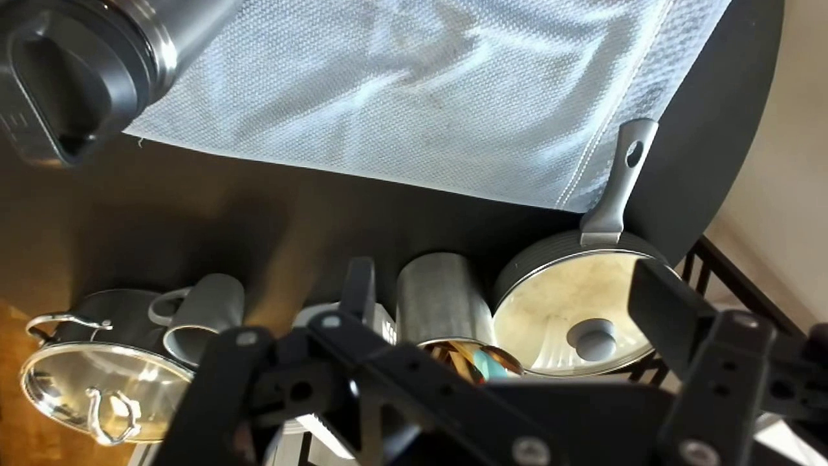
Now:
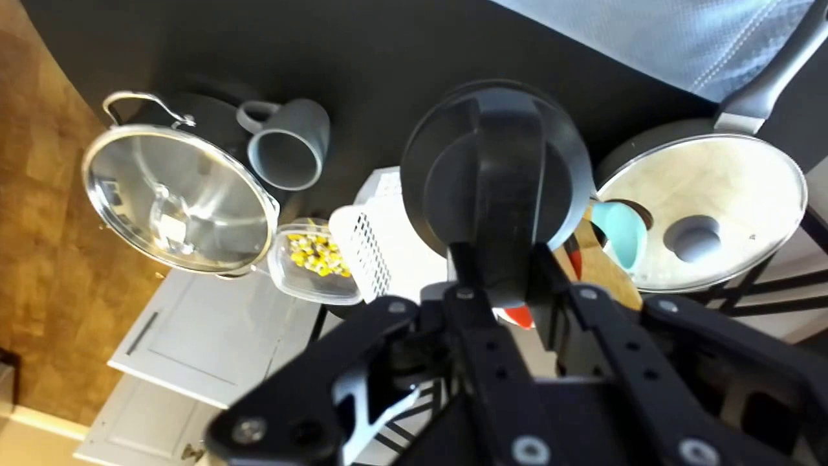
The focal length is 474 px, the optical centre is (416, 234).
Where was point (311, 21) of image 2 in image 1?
[198, 217]
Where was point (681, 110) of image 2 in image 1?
[558, 219]
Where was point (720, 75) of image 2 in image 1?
[576, 192]
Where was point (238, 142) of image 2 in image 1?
[156, 332]
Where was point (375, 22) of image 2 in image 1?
[255, 209]
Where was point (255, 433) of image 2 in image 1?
on the gripper
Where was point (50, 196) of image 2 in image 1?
hidden
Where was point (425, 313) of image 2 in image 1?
on the gripper
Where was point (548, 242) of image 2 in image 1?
moved
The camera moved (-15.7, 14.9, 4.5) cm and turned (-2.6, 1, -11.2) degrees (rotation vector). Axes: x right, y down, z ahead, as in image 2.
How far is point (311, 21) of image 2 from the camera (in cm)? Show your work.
Match in image 1: (198, 217)
Lens distortion: small
Without the rotation = (198, 217) rotated by (2.6, -1, 11.2) degrees = (197, 152)
Disparity in y = 152 - 21 = 131 px
Pixels from centre = 152 - 234 = -82 px
Depth = (focal length * move down - pixels from centre * move ahead) / disparity = (474 * 14.9 - (-82) * 4.5) / 131 = (7062.6 - (-369)) / 131 = 7431.6 / 131 = 56.7 cm
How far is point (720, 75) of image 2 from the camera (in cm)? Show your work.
Match in image 1: (576, 192)
Lens distortion: small
Without the rotation = (576, 192) rotated by (2.6, -1, 11.2) degrees = (575, 202)
Disparity in x = 575 - 720 = -145 px
Pixels from centre = 575 - 416 = 159 px
Depth = (focal length * move right - pixels from centre * move ahead) / disparity = (474 * (-15.7) - 159 * 4.5) / (-145) = (-7441.8 - 715.5) / (-145) = -8157.3 / (-145) = 56.3 cm
